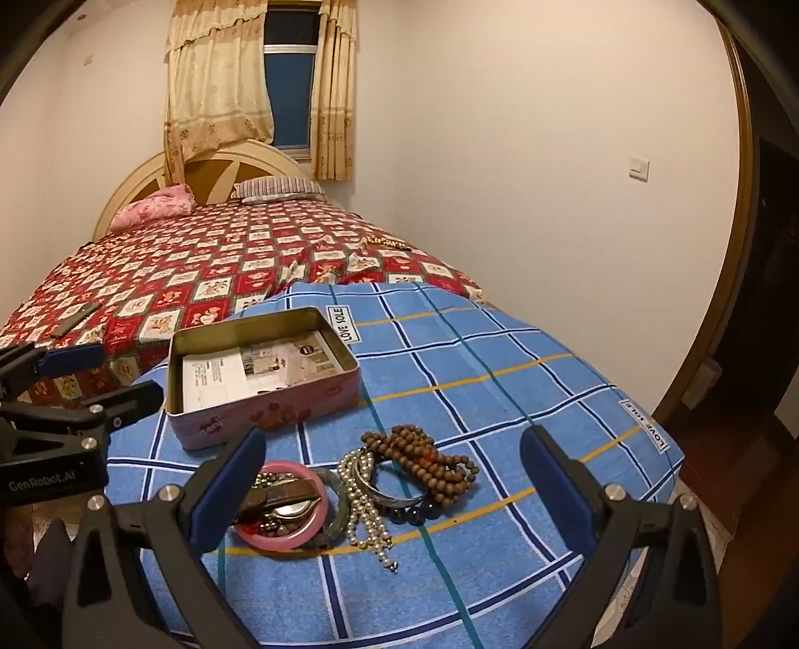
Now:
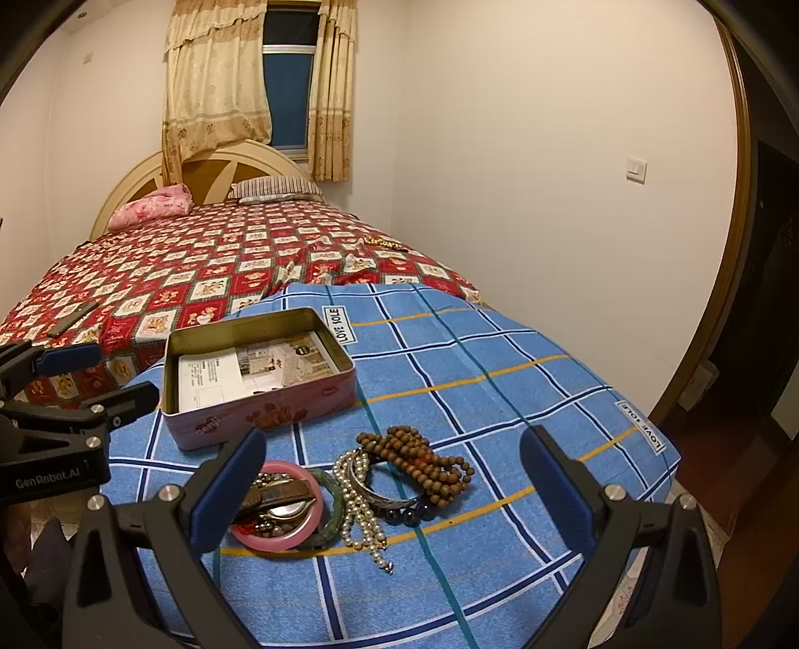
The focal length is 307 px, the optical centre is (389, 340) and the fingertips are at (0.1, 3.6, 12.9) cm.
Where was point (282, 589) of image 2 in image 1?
[287, 588]
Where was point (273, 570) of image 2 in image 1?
[278, 570]
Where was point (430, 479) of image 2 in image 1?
[435, 478]
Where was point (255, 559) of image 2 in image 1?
[260, 559]
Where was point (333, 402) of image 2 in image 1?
[337, 402]
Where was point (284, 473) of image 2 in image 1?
[289, 472]
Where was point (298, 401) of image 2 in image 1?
[302, 400]
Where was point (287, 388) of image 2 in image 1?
[291, 388]
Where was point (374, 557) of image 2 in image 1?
[379, 556]
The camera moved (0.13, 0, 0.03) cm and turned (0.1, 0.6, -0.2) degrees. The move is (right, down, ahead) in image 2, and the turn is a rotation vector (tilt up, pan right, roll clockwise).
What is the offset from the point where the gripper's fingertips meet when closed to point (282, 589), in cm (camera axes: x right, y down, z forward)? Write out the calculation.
Same point in image 1: (287, 588)
Lens distortion: too large to triangulate
Depth ≈ 14.5 cm
Right of the camera ≈ -7.2 cm
Down from the camera ≈ 16.7 cm
From the fingertips = (right, down, depth) − fingertips = (-7.2, 16.7, 14.5) − (0.1, 3.6, 12.9) = (-7.3, 13.1, 1.6) cm
Would closing now pinch that exact spot? no
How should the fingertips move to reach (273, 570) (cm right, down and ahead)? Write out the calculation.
Same point in image 1: (278, 570)
Lens distortion: too large to triangulate
Depth ≈ 15.6 cm
Right of the camera ≈ -8.0 cm
Down from the camera ≈ 15.9 cm
From the fingertips = (right, down, depth) − fingertips = (-8.0, 15.9, 15.6) − (0.1, 3.6, 12.9) = (-8.1, 12.3, 2.7) cm
Would closing now pinch that exact spot? no
